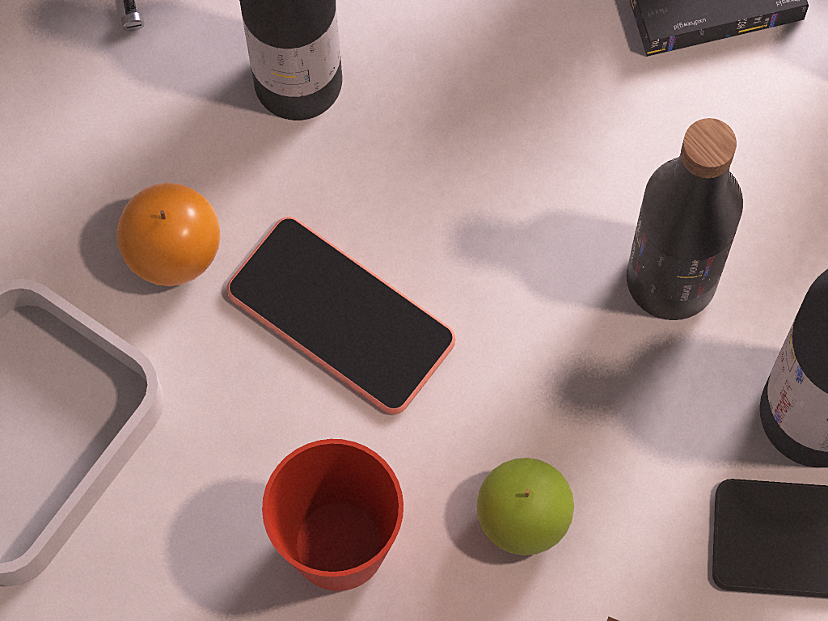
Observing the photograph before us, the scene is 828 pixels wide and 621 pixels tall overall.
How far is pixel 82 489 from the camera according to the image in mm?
1519

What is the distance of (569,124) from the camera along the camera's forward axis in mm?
1634

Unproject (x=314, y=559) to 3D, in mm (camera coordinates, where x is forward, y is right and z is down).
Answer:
(1537, -62, 157)

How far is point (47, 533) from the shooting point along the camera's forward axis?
151.0cm

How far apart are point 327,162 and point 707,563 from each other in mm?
366

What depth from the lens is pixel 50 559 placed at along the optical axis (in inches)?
60.57

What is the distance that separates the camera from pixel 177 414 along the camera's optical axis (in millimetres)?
1572

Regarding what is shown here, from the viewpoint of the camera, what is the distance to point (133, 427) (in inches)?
60.28

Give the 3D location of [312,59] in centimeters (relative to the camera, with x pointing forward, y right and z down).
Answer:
(155.1, -6.5, -16.0)

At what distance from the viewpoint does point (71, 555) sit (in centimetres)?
154.3

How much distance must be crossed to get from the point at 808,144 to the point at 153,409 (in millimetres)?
470

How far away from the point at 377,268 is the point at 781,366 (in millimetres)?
286

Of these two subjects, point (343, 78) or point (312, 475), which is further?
point (343, 78)

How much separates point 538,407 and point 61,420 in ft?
1.010

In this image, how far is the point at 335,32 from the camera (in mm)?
1558

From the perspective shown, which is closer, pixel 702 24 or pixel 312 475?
pixel 312 475

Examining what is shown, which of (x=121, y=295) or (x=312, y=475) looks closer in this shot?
(x=312, y=475)
